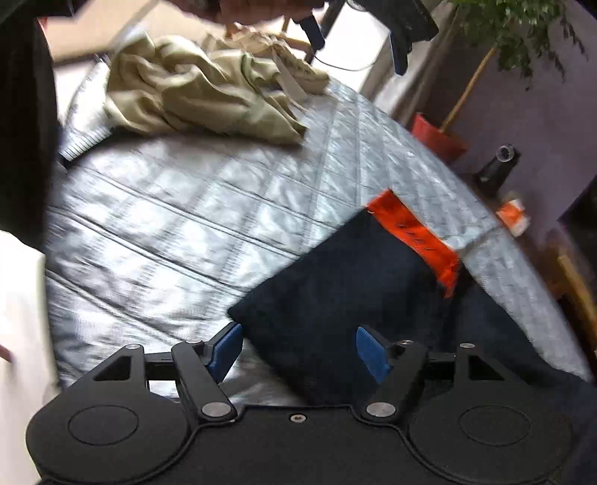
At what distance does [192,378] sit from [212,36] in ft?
1.849

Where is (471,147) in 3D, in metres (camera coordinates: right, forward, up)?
(0.856, 1.129, 0.572)

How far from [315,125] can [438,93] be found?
3.932 ft

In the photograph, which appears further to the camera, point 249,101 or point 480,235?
point 480,235

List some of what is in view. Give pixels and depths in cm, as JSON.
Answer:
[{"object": "bed", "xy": [168, 231], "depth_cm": 19.4}, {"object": "dark shorts", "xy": [347, 295], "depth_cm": 21.3}]

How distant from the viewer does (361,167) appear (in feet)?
1.189

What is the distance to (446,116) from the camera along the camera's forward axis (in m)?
1.153

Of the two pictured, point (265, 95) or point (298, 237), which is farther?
point (265, 95)

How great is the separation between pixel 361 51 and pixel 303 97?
868mm

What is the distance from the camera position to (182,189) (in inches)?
8.78

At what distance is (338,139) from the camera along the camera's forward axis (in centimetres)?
39.5

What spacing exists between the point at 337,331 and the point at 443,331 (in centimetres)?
9.2

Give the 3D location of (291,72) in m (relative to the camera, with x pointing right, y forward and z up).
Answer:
(-0.016, 0.460, 0.372)

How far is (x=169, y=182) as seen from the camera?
22.3 cm

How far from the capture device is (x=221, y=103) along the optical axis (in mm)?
274

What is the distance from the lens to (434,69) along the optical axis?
907mm

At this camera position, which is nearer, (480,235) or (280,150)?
(280,150)

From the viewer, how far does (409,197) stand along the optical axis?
36.4cm
